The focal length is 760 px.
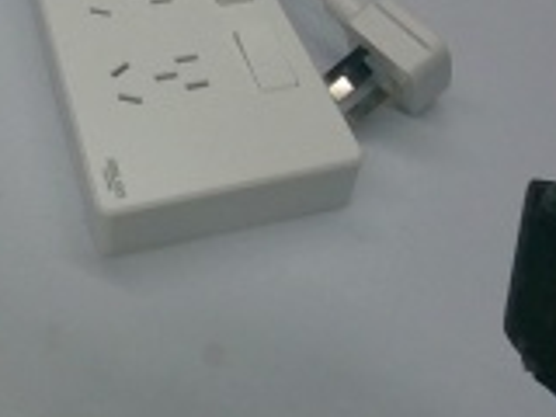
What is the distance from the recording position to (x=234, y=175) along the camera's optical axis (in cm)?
23.3

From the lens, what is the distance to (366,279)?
24.8 cm

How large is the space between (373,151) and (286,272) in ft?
0.201

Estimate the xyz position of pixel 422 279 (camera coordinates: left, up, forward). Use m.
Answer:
(-0.043, -0.022, 0.252)

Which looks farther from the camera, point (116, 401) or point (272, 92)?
point (272, 92)

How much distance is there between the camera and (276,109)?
0.250 meters

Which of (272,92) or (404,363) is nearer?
(404,363)

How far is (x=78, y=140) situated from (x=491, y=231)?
0.138 meters

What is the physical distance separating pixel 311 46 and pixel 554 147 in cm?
9.4

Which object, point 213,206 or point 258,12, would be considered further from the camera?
point 258,12

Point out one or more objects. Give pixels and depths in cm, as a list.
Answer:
- white plug (397, 67): 26.2 cm

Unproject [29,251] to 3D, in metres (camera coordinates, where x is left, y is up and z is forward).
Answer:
(0.079, -0.014, 0.232)

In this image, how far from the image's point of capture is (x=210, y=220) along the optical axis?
0.786 feet

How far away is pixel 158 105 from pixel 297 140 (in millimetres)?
46

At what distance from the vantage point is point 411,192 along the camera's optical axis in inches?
10.65

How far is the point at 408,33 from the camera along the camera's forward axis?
264 millimetres

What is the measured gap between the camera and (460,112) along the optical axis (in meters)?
0.296

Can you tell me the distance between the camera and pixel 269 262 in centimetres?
24.6
